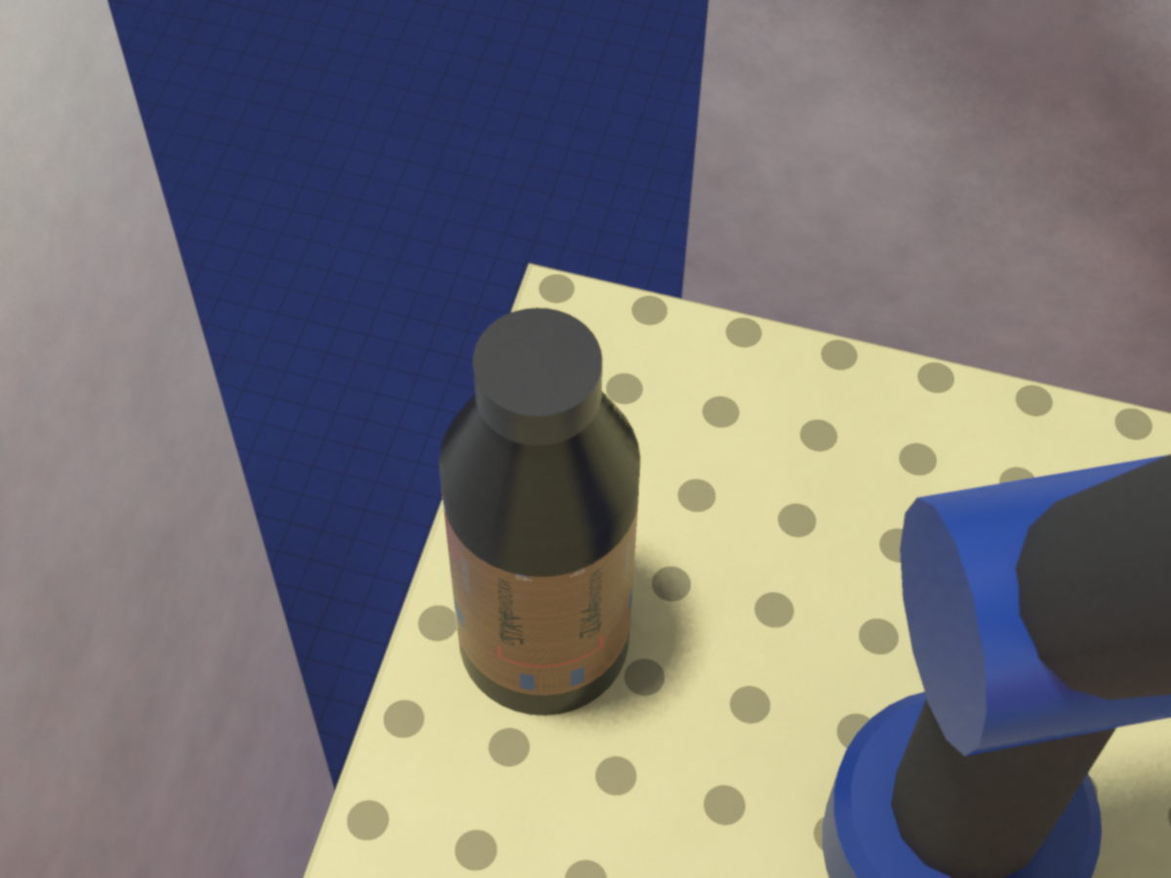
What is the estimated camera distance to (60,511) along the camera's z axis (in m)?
0.663

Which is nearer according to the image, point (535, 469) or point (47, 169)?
point (535, 469)

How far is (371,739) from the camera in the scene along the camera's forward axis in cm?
54.9

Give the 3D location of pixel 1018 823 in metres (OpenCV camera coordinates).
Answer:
(0.103, 0.092, 0.456)

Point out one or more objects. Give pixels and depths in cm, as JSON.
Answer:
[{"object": "bottle", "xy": [541, 516], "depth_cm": 45.9}]

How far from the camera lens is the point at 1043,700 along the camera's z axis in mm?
376

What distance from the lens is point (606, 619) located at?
1.690 feet

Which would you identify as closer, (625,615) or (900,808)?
(900,808)

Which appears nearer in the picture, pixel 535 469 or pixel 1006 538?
pixel 1006 538

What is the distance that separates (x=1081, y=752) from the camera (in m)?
0.421

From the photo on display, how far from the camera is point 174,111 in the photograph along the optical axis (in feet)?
6.103

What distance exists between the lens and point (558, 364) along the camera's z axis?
1.441 feet

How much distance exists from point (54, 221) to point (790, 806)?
0.954 ft

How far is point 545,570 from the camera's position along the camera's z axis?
47.5cm

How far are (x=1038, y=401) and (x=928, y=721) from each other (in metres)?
0.188

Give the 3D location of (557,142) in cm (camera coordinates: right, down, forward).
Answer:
(-2.7, -28.6, 184.4)

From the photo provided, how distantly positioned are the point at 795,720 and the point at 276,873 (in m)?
0.617

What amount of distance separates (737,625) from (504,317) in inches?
6.39
